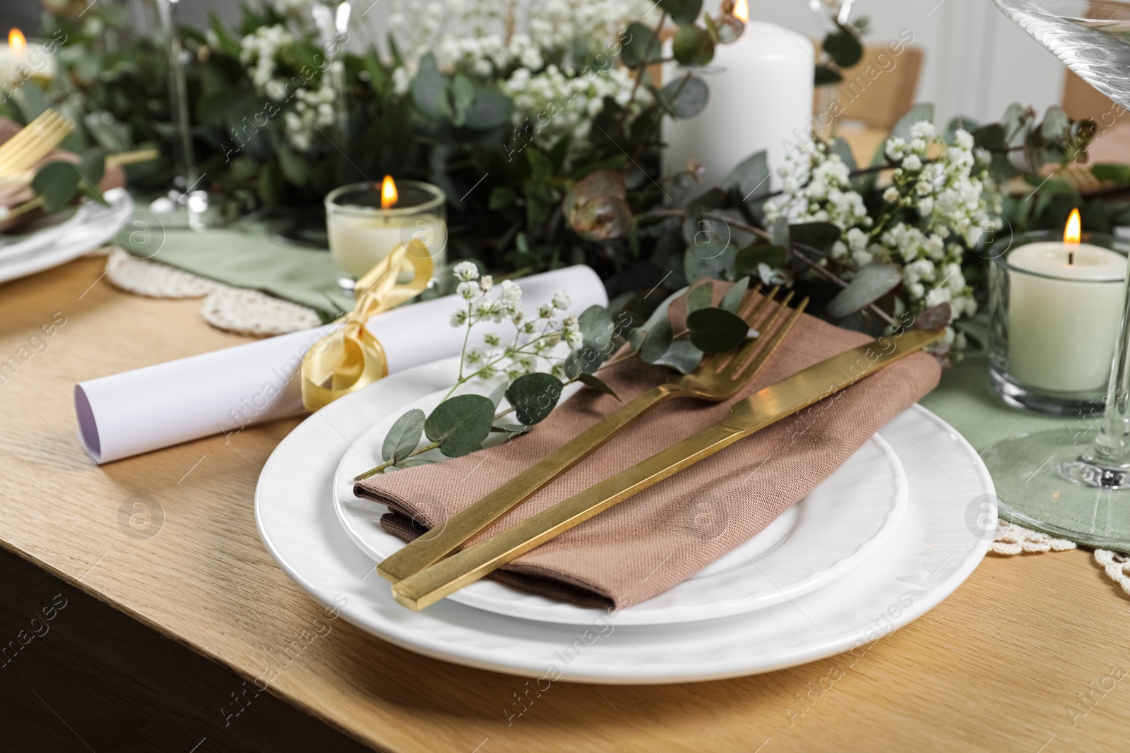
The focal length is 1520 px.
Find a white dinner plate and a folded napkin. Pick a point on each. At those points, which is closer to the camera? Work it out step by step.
White dinner plate: pixel (606, 643), depth ≈ 47.3 cm
Folded napkin: pixel (671, 504), depth ≈ 52.3 cm
Comparison: 47.3 < 52.3
Closer to the camera: white dinner plate
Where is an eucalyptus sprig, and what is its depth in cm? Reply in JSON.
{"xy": [542, 353], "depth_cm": 61.2}
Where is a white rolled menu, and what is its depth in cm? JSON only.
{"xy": [269, 374], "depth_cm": 63.6}
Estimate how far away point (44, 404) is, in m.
0.66
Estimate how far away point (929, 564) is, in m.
0.51
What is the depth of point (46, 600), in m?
0.56
